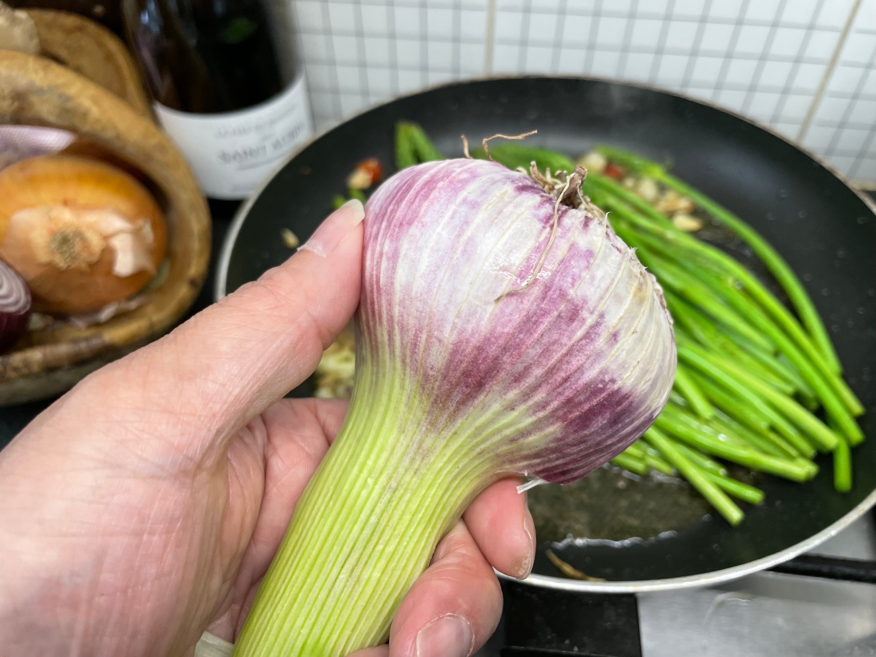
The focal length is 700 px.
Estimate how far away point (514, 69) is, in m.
0.447
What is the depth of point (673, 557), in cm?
30.9
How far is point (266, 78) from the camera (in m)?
0.387
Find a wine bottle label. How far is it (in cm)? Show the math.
Location: (240, 140)
Edges: (186, 156), (310, 121)
Span in the image = √((310 - 186)² + (156 - 121)²) = 129 px
Real span ≈ 7.0 cm
Distance from the camera = focal length × real span / span in the image = 700 × 7.0 / 129 = 38.0 cm
